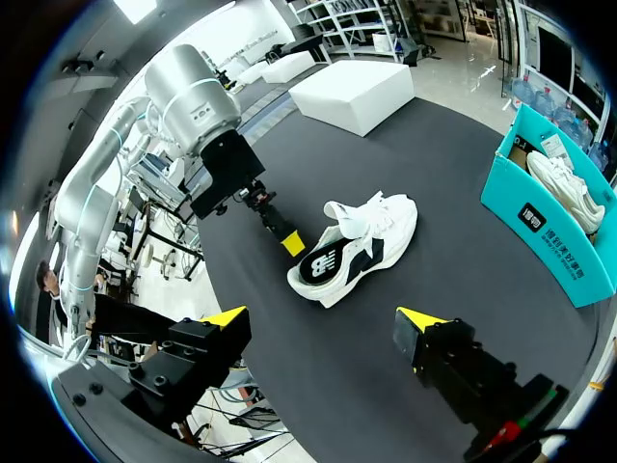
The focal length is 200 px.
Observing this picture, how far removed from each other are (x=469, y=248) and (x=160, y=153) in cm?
459.1

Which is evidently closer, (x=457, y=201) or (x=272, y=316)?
(x=457, y=201)

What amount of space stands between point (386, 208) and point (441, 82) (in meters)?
2.630

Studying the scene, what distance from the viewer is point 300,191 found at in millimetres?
578

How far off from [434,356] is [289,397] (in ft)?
1.448

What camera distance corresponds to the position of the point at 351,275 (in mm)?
345

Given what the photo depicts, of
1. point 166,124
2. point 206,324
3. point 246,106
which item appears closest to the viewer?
point 206,324

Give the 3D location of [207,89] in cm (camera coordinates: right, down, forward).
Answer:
(-14.8, -19.0, 17.6)

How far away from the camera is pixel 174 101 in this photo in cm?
15.9

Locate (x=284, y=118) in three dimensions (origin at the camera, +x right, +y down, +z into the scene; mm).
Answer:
(-181, -567, 834)

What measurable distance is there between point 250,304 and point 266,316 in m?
0.066

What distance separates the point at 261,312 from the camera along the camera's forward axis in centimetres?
46.7

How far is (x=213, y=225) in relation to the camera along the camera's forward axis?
70.5 centimetres

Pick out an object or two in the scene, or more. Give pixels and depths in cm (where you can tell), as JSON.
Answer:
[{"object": "shoe", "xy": [362, 242], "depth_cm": 33.5}, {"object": "teal shoebox", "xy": [550, 236]}]

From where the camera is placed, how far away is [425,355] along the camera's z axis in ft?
0.232

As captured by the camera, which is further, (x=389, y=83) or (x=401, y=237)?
(x=389, y=83)

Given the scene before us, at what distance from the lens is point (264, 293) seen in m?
0.485

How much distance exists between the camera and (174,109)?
165 millimetres
